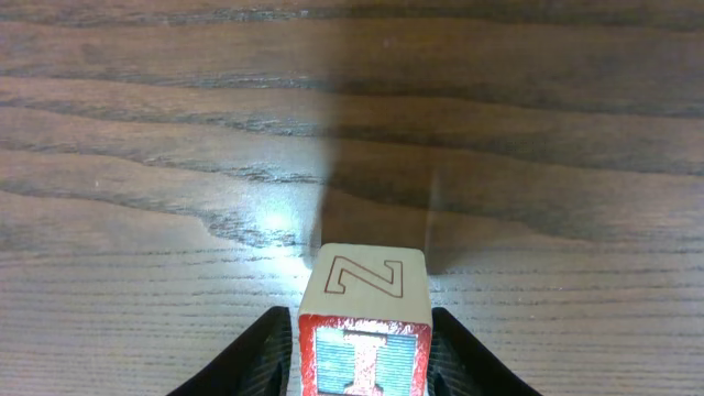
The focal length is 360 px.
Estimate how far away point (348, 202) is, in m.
0.10
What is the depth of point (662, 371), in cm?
11.3
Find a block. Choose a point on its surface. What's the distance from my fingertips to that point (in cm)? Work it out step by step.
Where the fingertips would meet: pixel (351, 325), depth ≈ 9.5 cm
Block: pixel (365, 317), depth ≈ 7.8 cm
Ahead = object depth − fingertip depth = 7.8 − 9.5 = -1.7 cm
Right of the fingertips ≈ 0.3 cm
Down from the fingertips ≈ -0.8 cm
Straight-line distance = √(ahead² + right² + down²) = √((-1.7)² + 0.3² + (-0.8)²) = 1.9 cm
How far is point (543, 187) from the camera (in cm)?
9.3
